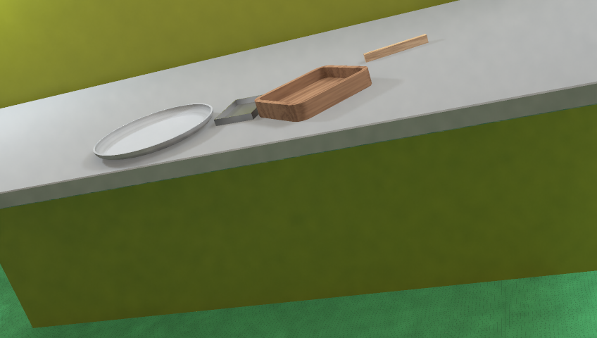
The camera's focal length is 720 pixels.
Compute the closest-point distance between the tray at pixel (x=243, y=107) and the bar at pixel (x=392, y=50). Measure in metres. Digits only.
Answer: 0.185
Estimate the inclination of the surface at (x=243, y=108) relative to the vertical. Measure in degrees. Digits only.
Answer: 90
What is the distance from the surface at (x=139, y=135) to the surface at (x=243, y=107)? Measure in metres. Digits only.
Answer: 0.191
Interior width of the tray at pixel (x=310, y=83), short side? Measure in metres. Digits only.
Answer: 0.111
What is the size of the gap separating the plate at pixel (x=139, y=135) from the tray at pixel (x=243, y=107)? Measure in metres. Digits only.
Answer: 0.008
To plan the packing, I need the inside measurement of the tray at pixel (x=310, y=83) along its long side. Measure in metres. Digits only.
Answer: 0.144
